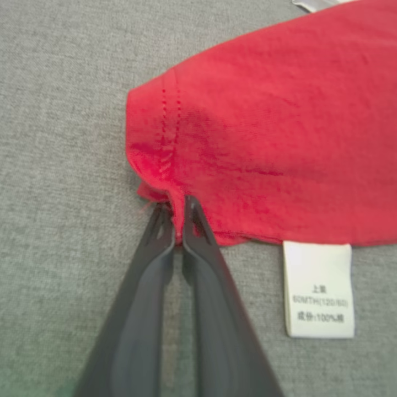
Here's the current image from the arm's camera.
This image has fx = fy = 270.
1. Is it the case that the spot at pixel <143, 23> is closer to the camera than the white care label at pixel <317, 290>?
No.
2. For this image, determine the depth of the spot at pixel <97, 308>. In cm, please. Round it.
I'd estimate 8 centimeters.
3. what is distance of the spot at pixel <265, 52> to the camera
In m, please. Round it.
Estimated at 0.10 meters.
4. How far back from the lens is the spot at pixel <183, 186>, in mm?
Roughly 96 millimeters from the viewpoint.
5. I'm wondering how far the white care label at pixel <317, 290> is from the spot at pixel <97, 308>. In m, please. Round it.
Looks like 0.08 meters.
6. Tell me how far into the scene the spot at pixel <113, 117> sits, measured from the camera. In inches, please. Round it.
4 inches from the camera.
